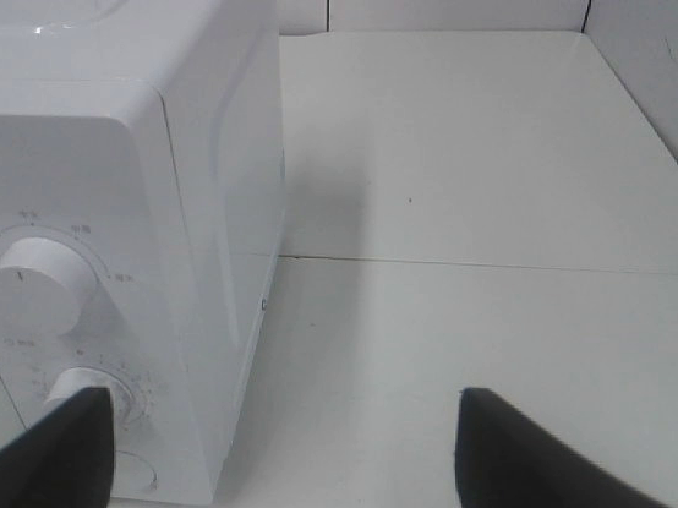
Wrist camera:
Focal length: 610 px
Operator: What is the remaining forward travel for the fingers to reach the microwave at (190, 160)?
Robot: 163 mm
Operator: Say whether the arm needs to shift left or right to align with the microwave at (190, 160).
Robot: left
